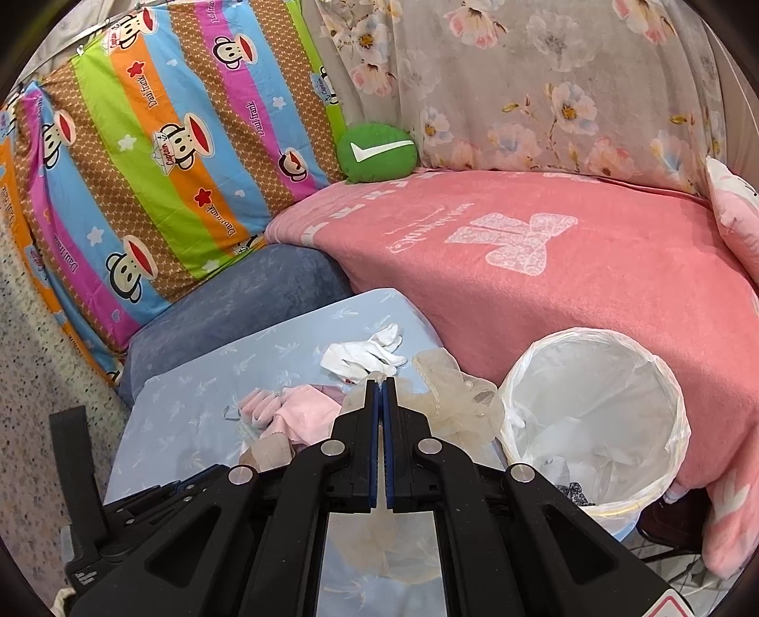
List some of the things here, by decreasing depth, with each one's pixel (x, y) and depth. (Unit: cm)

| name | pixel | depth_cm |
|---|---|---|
| green round pillow | [370, 152] | 111.8 |
| blue-gray cushion | [274, 284] | 77.4 |
| white glove | [352, 362] | 39.7 |
| pink cloth | [306, 415] | 30.7 |

